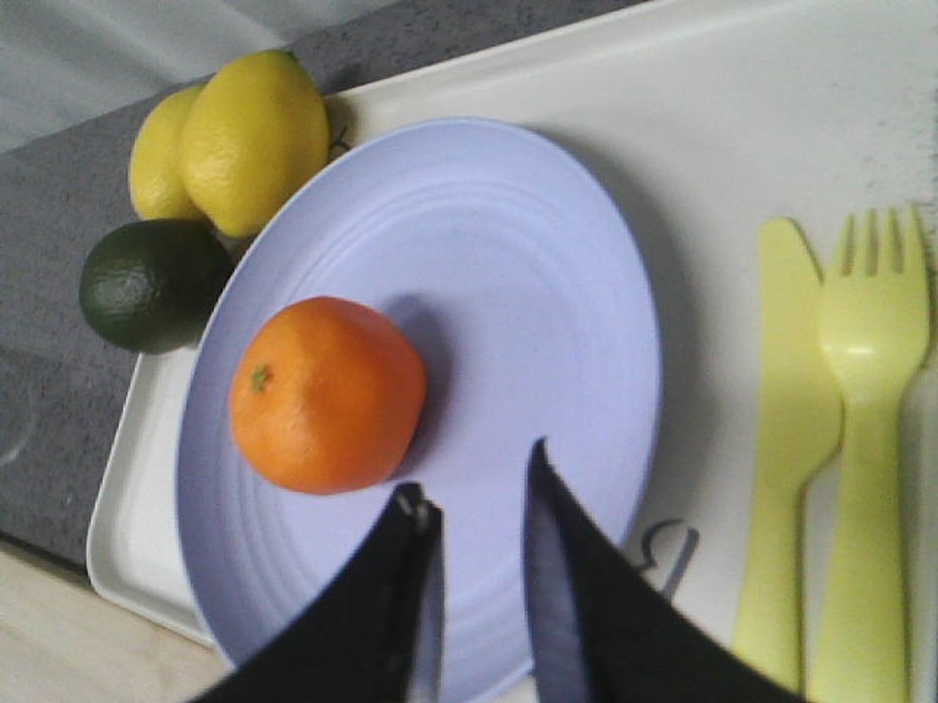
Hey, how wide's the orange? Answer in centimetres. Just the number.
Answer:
6.4
